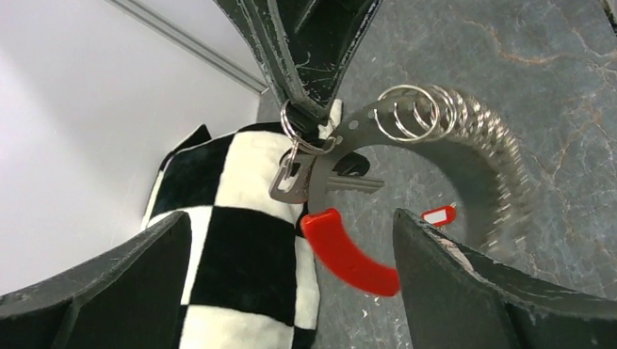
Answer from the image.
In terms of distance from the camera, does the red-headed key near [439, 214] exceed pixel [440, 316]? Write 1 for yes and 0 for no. 1
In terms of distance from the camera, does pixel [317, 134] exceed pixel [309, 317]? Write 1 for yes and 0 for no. 0
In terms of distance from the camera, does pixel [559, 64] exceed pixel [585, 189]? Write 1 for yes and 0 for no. 1
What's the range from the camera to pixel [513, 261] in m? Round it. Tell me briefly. The range from the camera to pixel [513, 261] is 0.43 m.
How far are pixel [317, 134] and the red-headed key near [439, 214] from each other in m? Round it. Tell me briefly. A string stretched from pixel [317, 134] to the red-headed key near [439, 214] would measure 0.40 m.
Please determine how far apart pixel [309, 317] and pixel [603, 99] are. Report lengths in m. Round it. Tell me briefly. The straight-line distance between pixel [309, 317] and pixel [603, 99] is 0.44 m.
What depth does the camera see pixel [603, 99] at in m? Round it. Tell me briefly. Measured from the camera, pixel [603, 99] is 0.42 m away.
